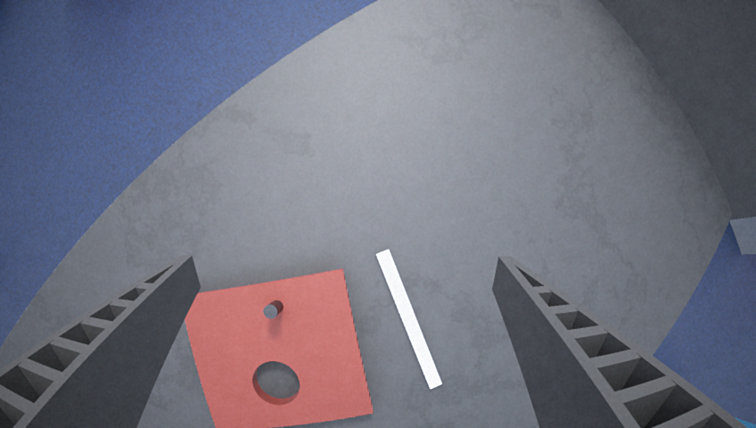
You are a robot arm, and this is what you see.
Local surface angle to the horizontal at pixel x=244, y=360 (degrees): 0
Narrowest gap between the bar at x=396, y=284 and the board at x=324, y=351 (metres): 0.032
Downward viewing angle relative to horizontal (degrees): 83
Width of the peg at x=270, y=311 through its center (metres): 0.012
